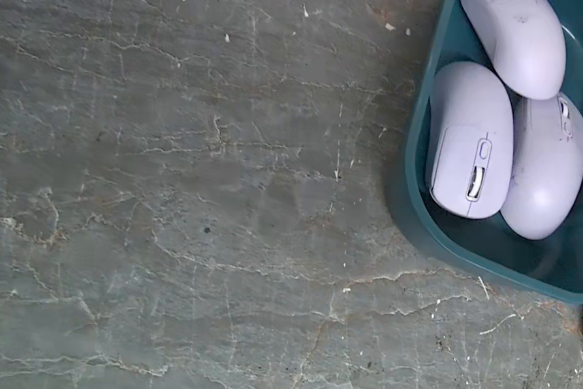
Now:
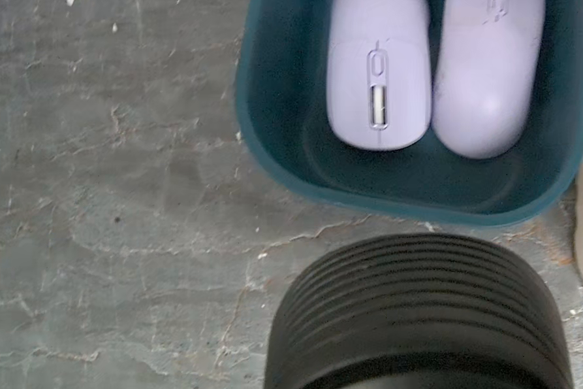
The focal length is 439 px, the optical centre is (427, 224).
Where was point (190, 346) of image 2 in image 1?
[269, 369]
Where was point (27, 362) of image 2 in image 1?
[80, 371]
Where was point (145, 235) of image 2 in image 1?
[235, 251]
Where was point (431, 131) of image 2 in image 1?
[501, 210]
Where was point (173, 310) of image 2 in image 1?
[256, 332]
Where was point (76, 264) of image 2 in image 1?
[154, 269]
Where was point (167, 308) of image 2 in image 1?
[249, 328]
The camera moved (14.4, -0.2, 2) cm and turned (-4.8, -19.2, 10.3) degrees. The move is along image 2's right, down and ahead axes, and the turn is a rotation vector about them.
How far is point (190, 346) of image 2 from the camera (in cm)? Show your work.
Match in image 1: (269, 369)
Lens distortion: small, but non-square pixels can throw off triangulation
Depth ≈ 24.7 cm
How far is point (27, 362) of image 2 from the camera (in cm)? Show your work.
Match in image 1: (80, 371)
Lens distortion: small, but non-square pixels can throw off triangulation
Depth ≈ 24.1 cm
